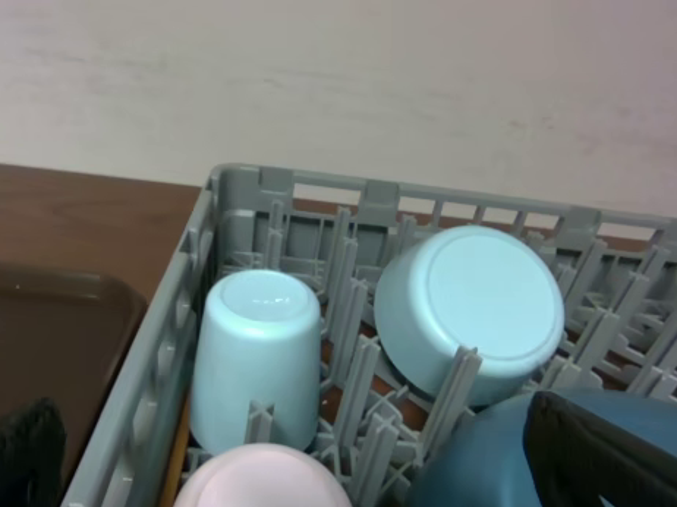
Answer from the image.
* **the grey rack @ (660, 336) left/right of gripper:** right
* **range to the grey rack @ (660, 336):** 38.5 cm
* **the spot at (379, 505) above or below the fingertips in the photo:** below
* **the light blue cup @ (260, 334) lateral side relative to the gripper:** left
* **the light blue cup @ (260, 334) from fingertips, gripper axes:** left: 1.1 cm, then down: 4.9 cm, then forward: 11.2 cm
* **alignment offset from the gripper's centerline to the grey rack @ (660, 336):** right: 30.7 cm, then down: 14.4 cm
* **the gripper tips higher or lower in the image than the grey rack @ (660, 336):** lower
